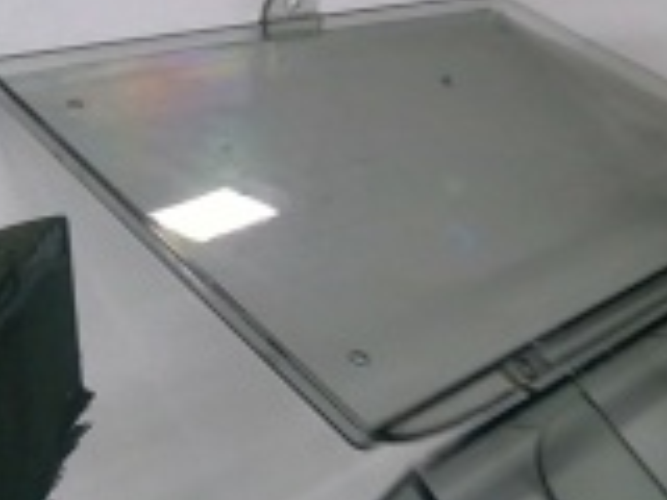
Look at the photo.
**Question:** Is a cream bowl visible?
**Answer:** No.

